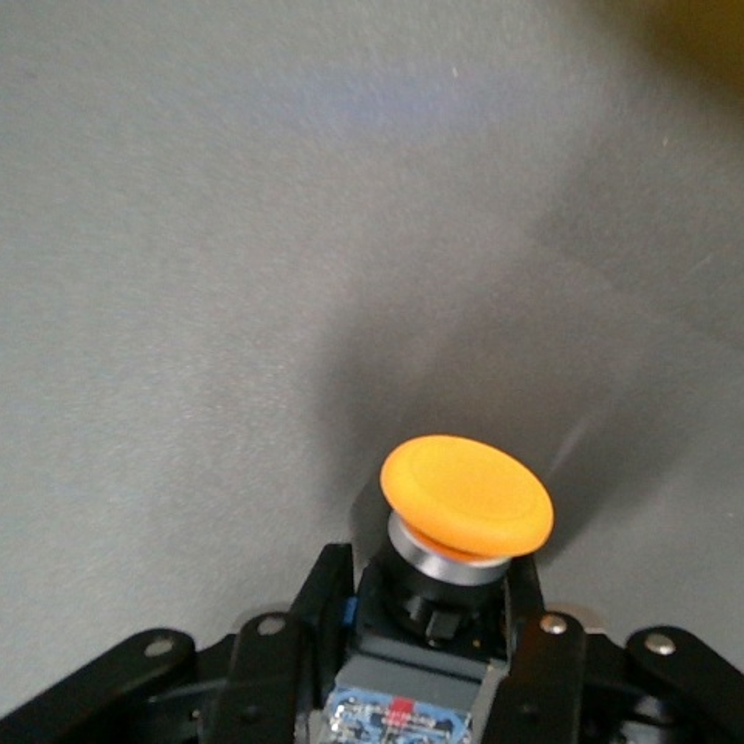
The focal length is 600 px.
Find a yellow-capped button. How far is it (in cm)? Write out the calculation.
Location: (461, 495)
Endpoints: (386, 459), (544, 538)
Size in the image = sqrt((544 - 386)^2 + (538 - 459)^2) = 177 px
Real size: about 3.9 cm
Distance = focal length * real size / size in the image = 600 * 3.9 / 177 = 13.2 cm
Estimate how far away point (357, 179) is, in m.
0.135
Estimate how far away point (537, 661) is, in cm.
10.4
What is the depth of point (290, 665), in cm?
10.5
